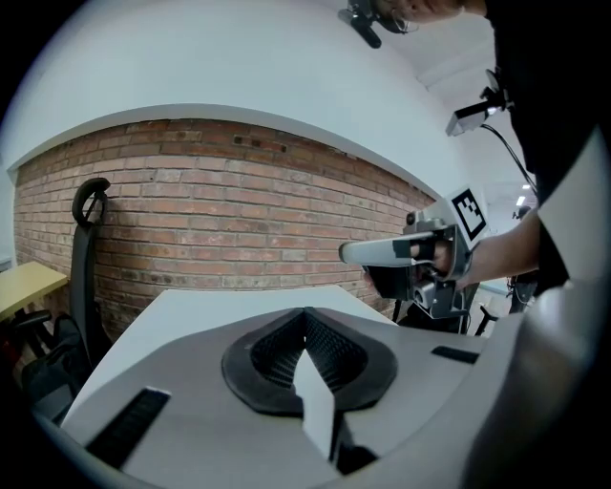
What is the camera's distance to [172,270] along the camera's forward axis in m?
0.462

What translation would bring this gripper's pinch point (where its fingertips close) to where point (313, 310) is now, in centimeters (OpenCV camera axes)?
(-0.2, -0.3, -1.0)

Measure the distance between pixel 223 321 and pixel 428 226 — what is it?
526mm

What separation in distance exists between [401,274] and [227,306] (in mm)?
532

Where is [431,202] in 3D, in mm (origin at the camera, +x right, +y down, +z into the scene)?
(1233, -386, 1121)

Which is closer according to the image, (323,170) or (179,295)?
(179,295)

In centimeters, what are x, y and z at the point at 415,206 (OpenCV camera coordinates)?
(91.7, -29.5, 100.6)

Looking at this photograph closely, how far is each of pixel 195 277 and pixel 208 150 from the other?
52.4cm

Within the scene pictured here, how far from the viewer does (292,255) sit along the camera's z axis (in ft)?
2.131

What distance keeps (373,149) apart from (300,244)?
0.589 metres

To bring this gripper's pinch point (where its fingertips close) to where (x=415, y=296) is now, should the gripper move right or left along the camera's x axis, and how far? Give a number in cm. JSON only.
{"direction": "right", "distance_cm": 13.6}

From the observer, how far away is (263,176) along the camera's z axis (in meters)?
0.562

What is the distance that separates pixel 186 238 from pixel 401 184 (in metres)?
1.313

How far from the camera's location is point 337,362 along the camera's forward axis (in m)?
0.071

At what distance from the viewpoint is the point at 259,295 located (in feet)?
1.874

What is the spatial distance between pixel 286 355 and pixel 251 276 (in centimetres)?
55.5

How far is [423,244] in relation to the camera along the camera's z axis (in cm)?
13.0

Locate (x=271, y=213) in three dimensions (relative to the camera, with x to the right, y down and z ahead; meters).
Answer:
(-0.142, -0.122, 0.595)

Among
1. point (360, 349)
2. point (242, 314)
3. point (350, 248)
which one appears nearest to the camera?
point (360, 349)

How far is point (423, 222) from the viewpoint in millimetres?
151

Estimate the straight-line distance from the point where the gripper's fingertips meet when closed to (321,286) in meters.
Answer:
0.647

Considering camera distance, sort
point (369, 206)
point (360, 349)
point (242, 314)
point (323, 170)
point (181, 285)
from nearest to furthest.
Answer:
point (360, 349) → point (242, 314) → point (181, 285) → point (323, 170) → point (369, 206)

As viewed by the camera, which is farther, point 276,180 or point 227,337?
point 276,180

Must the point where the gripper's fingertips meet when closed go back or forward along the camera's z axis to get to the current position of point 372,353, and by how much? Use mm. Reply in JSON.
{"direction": "back", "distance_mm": 58}

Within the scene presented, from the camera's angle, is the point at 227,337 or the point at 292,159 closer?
the point at 227,337

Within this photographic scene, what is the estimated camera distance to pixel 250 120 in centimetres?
44.2

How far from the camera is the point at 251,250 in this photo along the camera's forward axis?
58.0 centimetres
